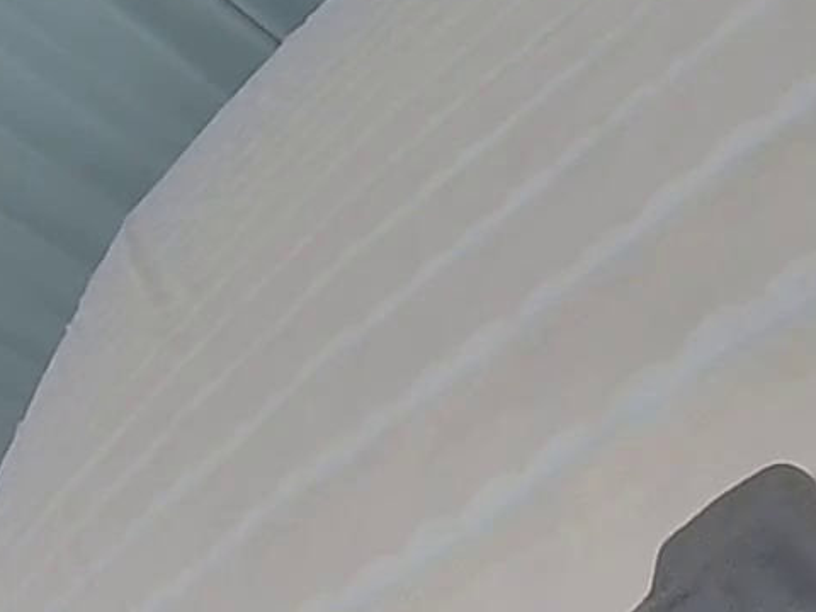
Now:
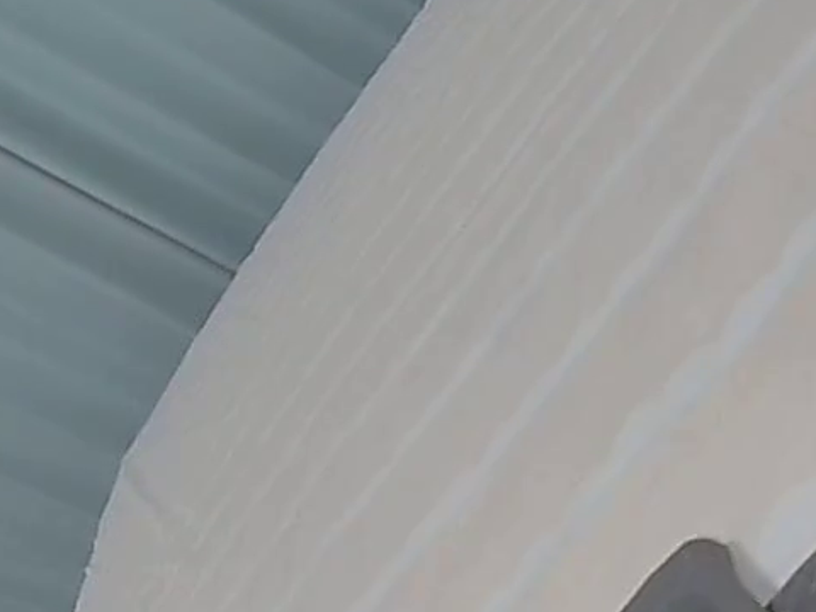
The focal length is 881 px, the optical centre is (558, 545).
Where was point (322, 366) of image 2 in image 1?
[352, 160]
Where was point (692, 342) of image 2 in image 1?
[812, 240]
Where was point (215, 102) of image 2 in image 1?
out of view
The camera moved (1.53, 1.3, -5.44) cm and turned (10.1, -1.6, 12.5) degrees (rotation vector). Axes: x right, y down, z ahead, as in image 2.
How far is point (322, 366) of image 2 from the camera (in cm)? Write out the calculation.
In image 1: (352, 160)
Lens distortion: too large to triangulate
Depth by eye ≈ 66.1 cm
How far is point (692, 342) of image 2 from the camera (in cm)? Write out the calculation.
In image 1: (812, 240)
Lens distortion: too large to triangulate
Depth by eye ≈ 29.5 cm
